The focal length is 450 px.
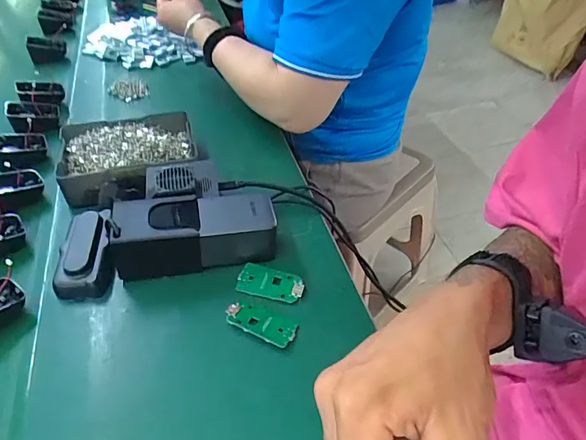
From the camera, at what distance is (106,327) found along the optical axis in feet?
1.298

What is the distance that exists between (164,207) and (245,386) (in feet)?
0.608

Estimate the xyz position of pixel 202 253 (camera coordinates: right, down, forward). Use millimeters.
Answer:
(-89, 33, 433)

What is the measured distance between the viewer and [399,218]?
941 mm

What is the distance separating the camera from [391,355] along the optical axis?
0.733ft

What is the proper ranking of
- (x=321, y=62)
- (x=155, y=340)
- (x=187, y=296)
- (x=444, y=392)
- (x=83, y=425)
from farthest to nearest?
1. (x=321, y=62)
2. (x=187, y=296)
3. (x=155, y=340)
4. (x=83, y=425)
5. (x=444, y=392)

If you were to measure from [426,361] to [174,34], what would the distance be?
0.749 meters

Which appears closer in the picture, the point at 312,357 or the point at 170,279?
the point at 312,357

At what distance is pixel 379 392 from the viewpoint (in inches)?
8.23

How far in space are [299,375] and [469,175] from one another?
1497 millimetres

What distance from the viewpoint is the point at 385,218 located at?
0.895 m

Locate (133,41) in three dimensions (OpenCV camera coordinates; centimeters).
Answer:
(-30.7, -34.2, 84.1)

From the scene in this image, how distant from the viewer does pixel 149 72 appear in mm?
794

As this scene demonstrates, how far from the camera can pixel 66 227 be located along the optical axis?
469 millimetres

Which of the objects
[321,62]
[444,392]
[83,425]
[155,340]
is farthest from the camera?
[321,62]

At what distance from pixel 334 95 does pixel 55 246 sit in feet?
1.265

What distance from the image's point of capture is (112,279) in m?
0.425

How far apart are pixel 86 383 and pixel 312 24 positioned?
1.520 ft

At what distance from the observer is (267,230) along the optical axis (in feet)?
1.426

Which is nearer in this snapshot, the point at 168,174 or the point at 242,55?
the point at 168,174

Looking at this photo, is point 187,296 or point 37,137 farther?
point 37,137

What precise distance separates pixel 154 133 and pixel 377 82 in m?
0.331

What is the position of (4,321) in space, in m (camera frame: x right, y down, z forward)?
(-0.264, 0.093, 0.394)
